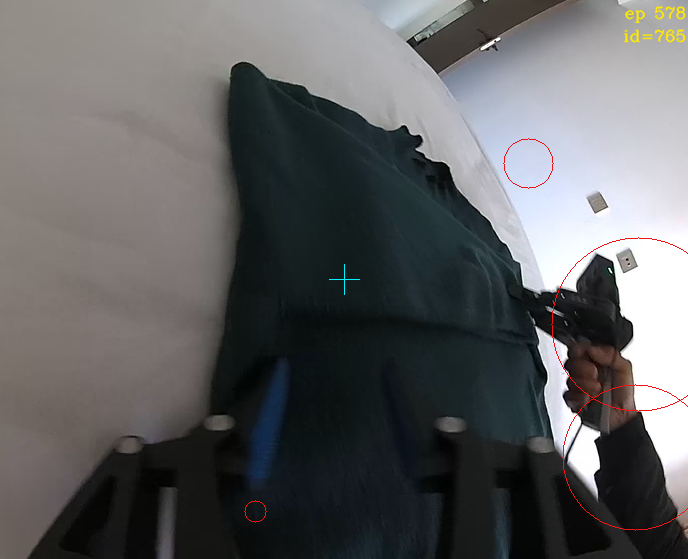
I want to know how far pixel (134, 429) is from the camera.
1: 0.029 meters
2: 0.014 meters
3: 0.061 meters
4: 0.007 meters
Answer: 3
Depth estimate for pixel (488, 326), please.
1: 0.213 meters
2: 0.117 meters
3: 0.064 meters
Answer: 1
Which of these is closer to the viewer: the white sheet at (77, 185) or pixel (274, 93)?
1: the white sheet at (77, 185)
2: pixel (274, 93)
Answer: 1
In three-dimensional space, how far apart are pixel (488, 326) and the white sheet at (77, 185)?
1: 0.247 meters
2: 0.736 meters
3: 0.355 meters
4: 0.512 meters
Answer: 1
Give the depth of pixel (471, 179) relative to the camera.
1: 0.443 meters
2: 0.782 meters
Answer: 1
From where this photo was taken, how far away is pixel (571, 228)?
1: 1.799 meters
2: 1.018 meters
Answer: 2
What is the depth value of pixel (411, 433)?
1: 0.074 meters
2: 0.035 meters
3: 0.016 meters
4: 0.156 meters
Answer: 1
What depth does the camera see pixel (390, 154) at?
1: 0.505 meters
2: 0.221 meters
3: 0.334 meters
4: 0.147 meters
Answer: 2
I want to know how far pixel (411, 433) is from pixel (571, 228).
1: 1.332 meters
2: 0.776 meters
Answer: 1
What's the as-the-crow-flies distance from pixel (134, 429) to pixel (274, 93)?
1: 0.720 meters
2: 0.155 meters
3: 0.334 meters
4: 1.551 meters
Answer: 2
